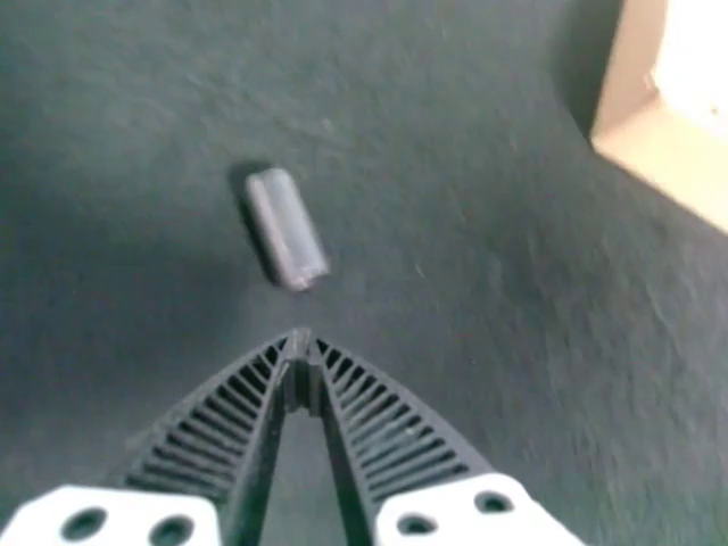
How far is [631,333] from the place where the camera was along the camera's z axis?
7.72 inches

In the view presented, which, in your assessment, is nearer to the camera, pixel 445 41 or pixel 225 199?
pixel 225 199

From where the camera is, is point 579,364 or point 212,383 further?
point 579,364

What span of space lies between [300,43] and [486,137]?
0.255 ft

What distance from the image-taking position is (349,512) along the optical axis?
8.8 cm

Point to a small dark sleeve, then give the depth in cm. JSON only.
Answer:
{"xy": [287, 228], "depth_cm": 15.2}

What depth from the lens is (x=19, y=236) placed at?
0.141 metres

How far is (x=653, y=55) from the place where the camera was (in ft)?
0.653

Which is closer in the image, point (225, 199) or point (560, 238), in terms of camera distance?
point (225, 199)

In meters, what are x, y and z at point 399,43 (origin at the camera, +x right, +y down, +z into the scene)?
(0.018, -0.086, 0.200)

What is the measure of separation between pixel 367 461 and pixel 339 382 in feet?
0.076

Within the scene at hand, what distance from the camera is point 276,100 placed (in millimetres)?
177

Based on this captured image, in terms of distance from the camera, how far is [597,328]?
0.630 feet

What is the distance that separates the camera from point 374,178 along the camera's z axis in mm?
181

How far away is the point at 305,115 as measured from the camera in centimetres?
17.9

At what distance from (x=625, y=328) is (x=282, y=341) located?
14.0 cm

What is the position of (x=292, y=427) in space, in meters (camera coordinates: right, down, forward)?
(-0.018, 0.047, 0.151)

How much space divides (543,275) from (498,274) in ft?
0.061
